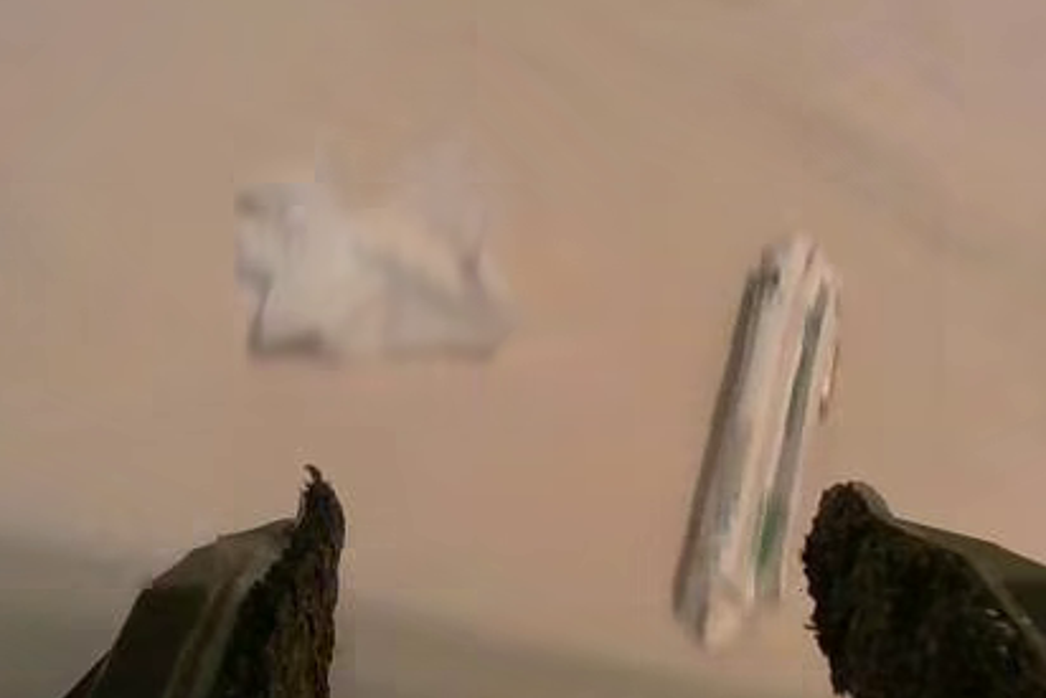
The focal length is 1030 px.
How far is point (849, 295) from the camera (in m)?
0.332
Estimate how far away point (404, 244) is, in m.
0.318
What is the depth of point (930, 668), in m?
0.080
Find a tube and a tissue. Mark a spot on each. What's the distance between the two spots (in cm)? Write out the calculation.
Tube: pixel (760, 435), depth ≈ 30.7 cm
Tissue: pixel (364, 277), depth ≈ 31.3 cm
Difference across the image ≈ 12.9 cm
Depth difference = 31.3 − 30.7 = 0.6 cm
Distance = √(difference across the image² + depth difference²) = √(12.9² + 0.6²) = 12.9 cm
